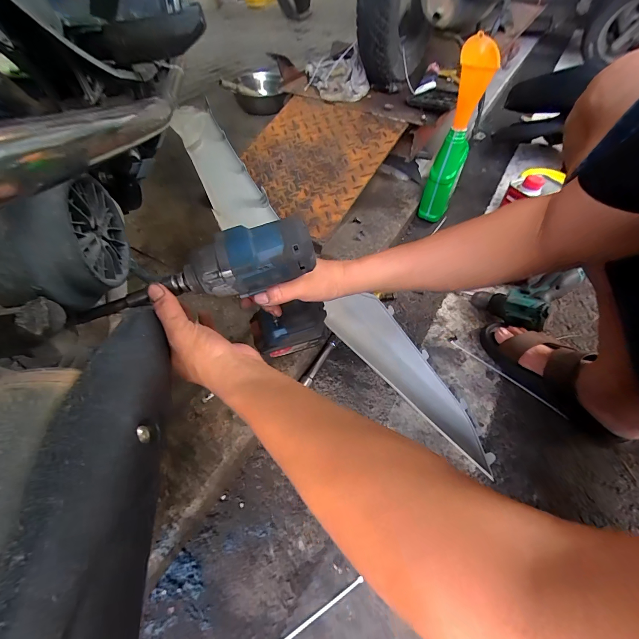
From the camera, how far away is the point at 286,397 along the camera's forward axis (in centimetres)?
23.7

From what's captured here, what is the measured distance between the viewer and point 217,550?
0.422 meters

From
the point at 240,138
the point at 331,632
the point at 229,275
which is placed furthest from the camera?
the point at 240,138

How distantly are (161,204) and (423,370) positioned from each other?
0.739m

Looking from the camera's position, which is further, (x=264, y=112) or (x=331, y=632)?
(x=264, y=112)

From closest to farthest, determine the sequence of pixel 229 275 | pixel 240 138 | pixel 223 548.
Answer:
pixel 229 275
pixel 223 548
pixel 240 138

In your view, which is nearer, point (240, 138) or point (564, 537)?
point (564, 537)

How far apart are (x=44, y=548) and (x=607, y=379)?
2.095ft

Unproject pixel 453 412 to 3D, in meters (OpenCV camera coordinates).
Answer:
(0.223, 0.155, 0.520)

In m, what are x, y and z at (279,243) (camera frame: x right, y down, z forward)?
(-0.040, -0.076, 0.311)

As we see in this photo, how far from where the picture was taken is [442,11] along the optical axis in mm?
712

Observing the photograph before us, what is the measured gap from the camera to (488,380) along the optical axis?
570 mm

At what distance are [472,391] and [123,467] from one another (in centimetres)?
53.8

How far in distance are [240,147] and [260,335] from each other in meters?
0.933

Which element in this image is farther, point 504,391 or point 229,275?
point 504,391

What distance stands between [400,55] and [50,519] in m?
1.148

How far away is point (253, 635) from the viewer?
371mm

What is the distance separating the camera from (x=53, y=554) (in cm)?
15.4

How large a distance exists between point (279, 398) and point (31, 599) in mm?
154

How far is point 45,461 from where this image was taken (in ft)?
0.588

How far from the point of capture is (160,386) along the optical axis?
253 millimetres

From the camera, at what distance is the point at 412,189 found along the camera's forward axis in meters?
0.881

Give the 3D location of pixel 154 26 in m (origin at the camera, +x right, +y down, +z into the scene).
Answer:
(-0.153, -0.271, 0.289)
